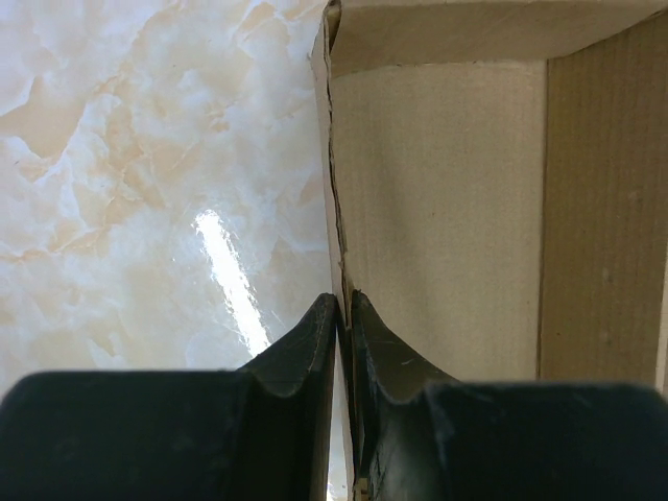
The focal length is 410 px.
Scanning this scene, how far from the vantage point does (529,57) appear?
0.145 metres

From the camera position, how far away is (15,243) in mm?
189

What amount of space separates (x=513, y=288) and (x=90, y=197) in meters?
0.188

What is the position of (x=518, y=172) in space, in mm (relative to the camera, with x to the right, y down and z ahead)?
(70, -30, 158)

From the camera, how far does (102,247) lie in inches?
7.29

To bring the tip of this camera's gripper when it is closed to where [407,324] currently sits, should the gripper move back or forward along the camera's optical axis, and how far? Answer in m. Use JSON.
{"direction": "forward", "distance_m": 0.024}

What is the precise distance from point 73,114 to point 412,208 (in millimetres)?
150

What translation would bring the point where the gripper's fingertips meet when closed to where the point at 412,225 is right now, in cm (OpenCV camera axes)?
(2.8, -2.9, 1.4)

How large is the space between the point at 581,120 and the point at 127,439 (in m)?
0.157

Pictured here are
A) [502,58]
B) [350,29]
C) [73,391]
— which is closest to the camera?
[73,391]

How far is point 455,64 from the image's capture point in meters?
0.149

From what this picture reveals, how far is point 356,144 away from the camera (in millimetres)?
155

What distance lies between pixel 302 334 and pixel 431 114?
0.323 feet

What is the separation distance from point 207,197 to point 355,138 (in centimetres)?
7.0

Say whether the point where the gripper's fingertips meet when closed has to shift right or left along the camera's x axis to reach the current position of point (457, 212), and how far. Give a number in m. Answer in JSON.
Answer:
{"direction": "right", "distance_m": 0.046}

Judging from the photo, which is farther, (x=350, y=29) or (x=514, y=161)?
(x=514, y=161)

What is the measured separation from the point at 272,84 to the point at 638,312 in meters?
0.155

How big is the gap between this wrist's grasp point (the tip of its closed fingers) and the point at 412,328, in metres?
0.041

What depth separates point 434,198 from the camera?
16.1 centimetres

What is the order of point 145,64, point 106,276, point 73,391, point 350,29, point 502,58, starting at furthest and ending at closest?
point 106,276, point 145,64, point 502,58, point 350,29, point 73,391

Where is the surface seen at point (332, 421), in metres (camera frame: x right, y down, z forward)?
(-0.003, 0.080, 0.192)

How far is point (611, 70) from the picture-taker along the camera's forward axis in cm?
12.6

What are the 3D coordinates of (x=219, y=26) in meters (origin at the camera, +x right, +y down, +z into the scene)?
(-0.048, -0.089, 0.161)

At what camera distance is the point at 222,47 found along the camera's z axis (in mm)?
162

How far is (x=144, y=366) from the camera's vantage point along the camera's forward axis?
19.6 centimetres

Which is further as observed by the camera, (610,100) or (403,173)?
(403,173)

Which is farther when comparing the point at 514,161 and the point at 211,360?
the point at 211,360
